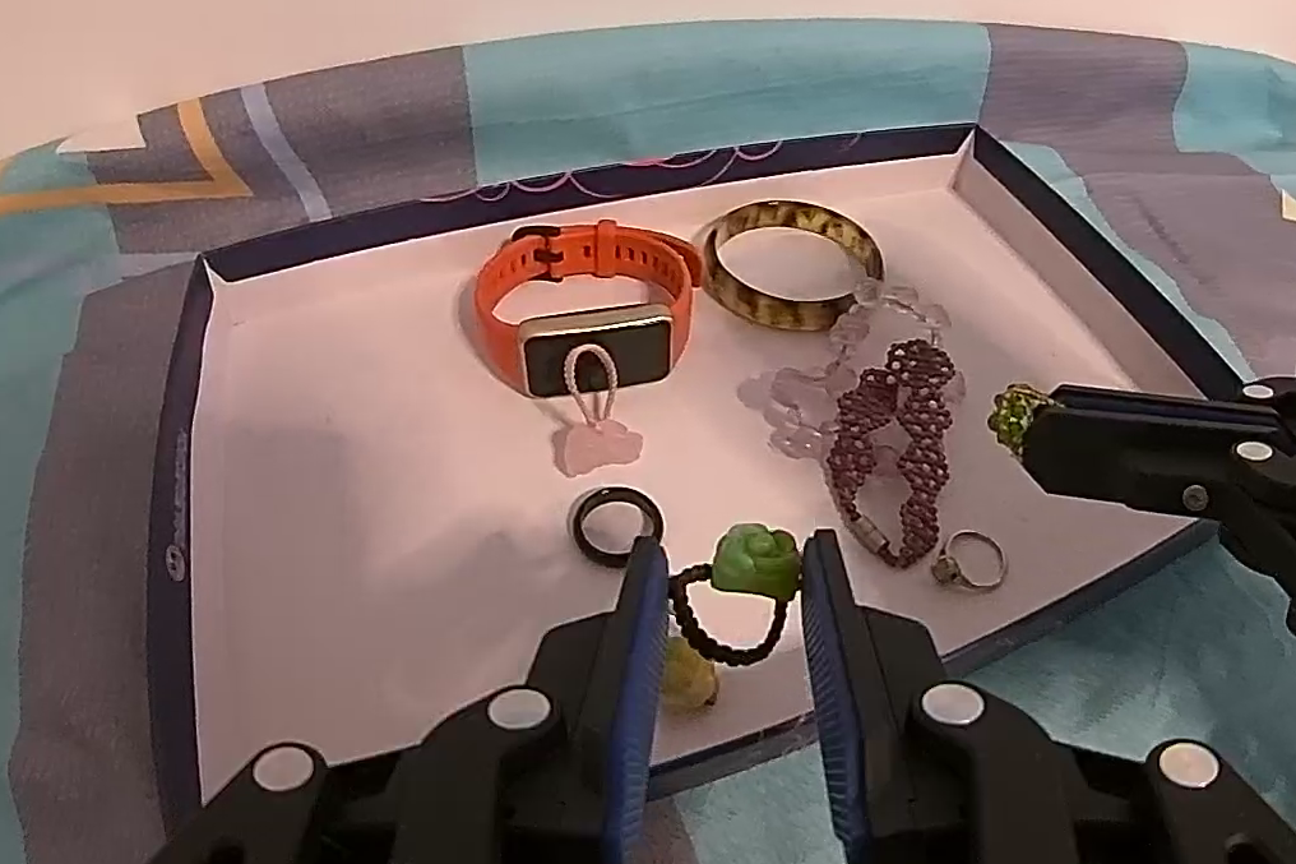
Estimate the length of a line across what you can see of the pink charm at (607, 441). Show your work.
Physical size ≈ 2.3 cm
Endpoints: (555, 455), (637, 434)
Size in the image = √((637 − 555)² + (455 − 434)²) = 85 px
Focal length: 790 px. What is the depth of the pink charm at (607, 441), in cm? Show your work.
Depth = focal length × physical size ÷ size in the image = 790 × 2.3 ÷ 85 = 21.4 cm
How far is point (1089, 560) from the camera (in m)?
0.195
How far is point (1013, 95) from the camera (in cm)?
38.2
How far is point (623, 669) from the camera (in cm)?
8.7
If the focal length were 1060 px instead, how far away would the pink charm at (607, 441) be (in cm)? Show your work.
Depth = focal length × physical size ÷ size in the image = 1060 × 2.3 ÷ 85 = 28.7 cm
